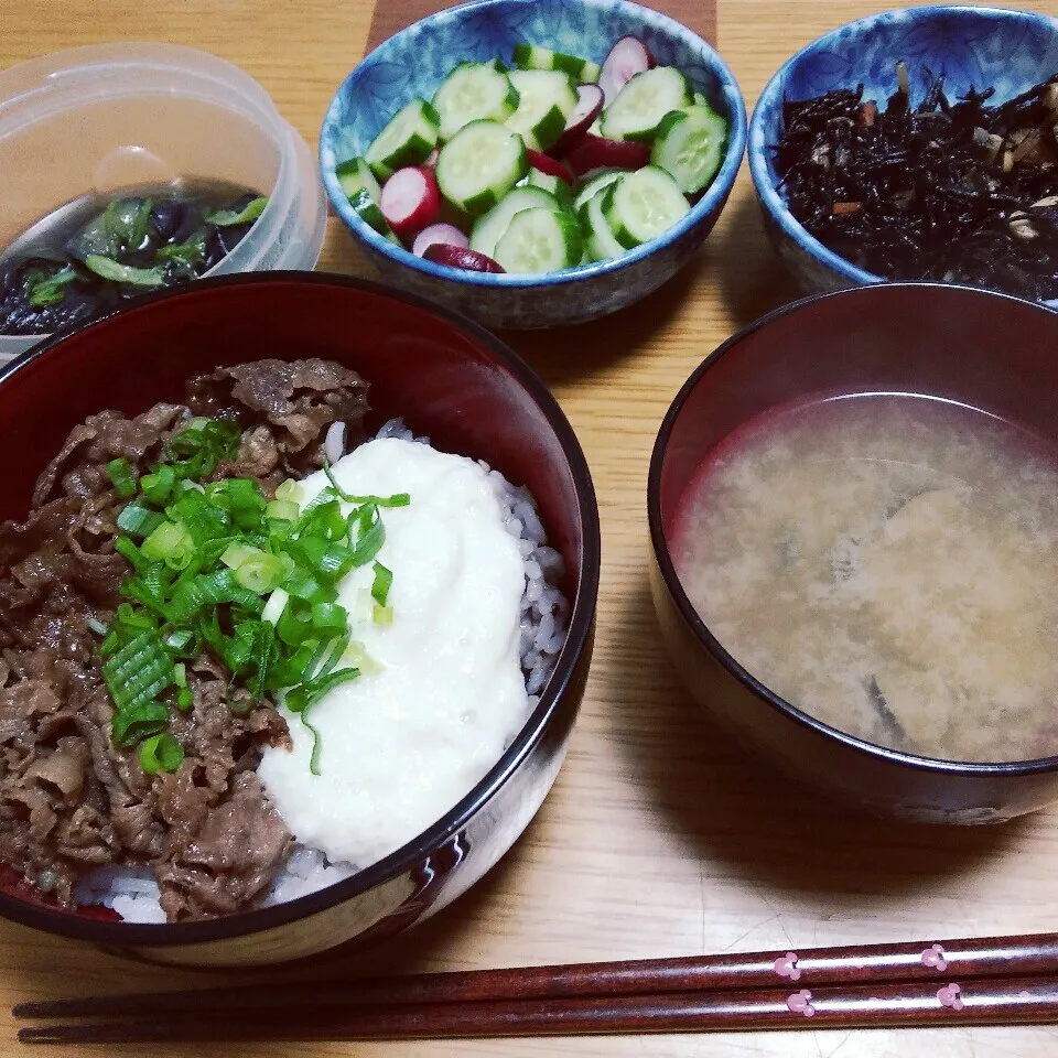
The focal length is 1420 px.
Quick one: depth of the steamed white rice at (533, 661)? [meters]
0.335 m
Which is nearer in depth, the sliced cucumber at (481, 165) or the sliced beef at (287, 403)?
the sliced beef
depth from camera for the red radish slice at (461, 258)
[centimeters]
39.3 cm
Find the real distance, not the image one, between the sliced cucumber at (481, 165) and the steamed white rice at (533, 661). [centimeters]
16.6 cm
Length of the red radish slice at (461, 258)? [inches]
0.9 in
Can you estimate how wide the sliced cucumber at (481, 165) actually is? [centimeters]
2.8 cm
